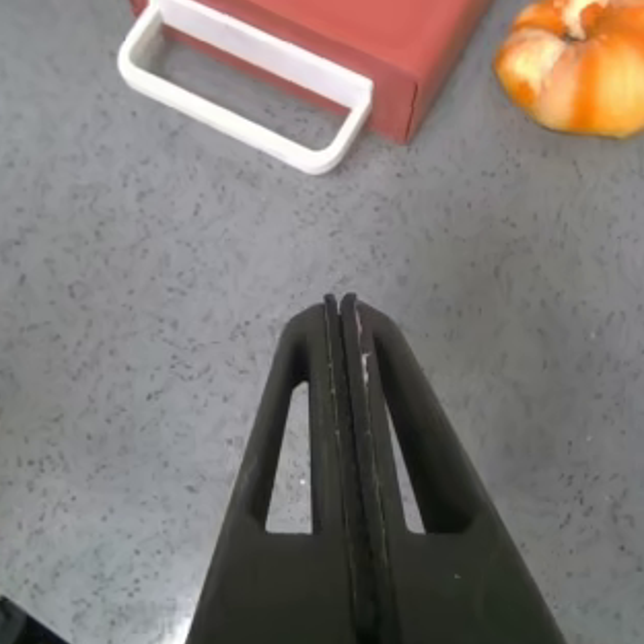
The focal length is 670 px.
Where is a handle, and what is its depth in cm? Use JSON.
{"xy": [282, 58], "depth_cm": 38.1}
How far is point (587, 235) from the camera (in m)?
0.397
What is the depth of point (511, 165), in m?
0.409
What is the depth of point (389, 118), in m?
0.389
